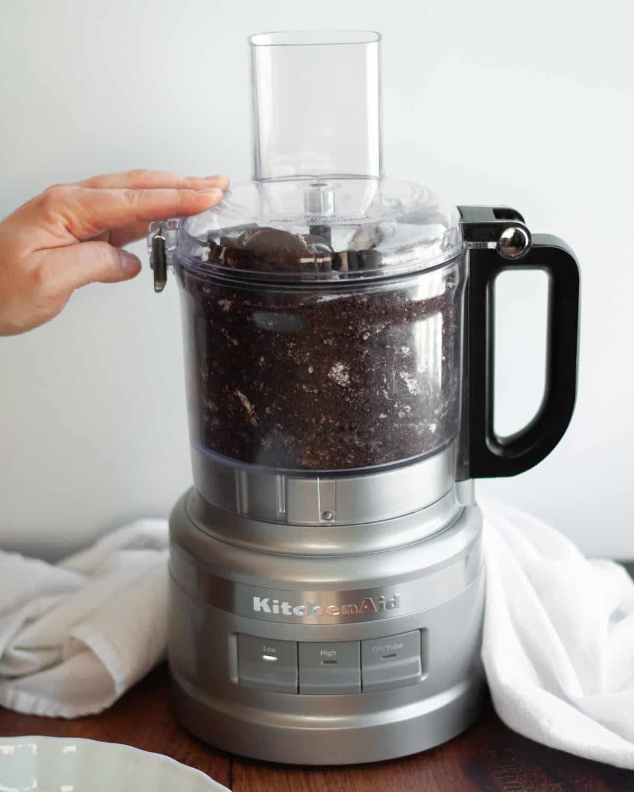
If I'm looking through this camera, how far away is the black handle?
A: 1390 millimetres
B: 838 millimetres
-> B
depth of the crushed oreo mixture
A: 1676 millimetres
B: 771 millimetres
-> B
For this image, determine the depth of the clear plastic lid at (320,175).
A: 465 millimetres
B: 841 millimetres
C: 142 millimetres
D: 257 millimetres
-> B
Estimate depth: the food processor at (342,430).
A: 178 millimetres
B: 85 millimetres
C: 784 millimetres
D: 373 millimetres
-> C
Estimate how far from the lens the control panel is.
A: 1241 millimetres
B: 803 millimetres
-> B
